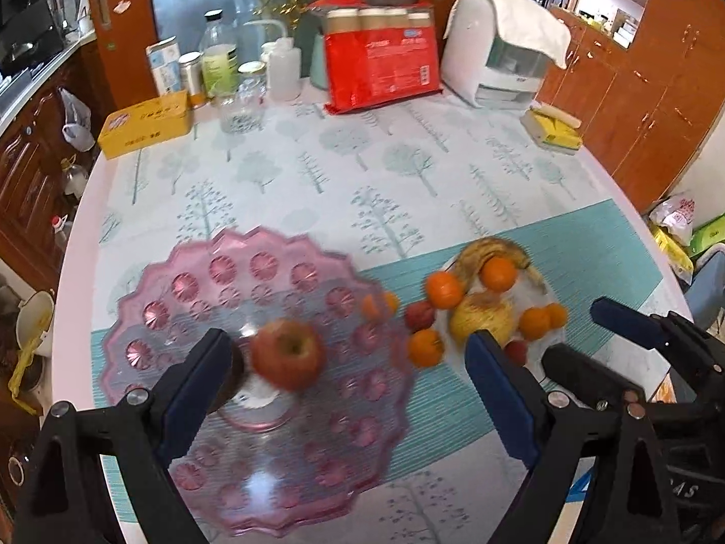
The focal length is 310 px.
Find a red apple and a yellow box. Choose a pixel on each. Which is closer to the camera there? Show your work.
Red apple: at (288, 352), depth ~ 24.5 cm
Yellow box: at (145, 130), depth ~ 45.0 cm
Comparison: 24.5 < 45.0
Closer: red apple
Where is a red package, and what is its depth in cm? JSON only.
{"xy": [379, 56], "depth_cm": 49.9}
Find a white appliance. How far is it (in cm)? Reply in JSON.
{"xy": [493, 52], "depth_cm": 51.0}
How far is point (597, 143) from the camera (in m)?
1.520
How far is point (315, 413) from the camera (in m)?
0.261
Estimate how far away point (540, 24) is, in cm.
46.0
